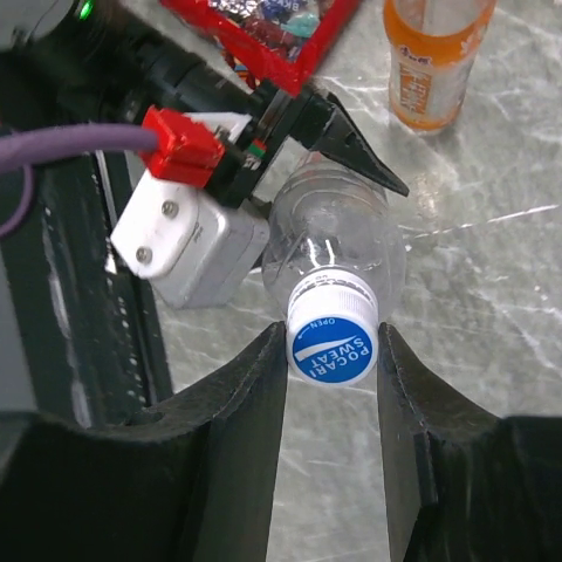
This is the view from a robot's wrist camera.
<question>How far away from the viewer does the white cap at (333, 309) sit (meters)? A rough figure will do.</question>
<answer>0.13 m.</answer>
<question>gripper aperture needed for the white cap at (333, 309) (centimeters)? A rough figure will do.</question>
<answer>3 cm.</answer>
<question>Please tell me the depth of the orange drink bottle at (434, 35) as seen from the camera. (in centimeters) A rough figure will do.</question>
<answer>25 cm.</answer>
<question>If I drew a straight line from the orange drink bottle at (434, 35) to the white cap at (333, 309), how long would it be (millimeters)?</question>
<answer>191 mm.</answer>
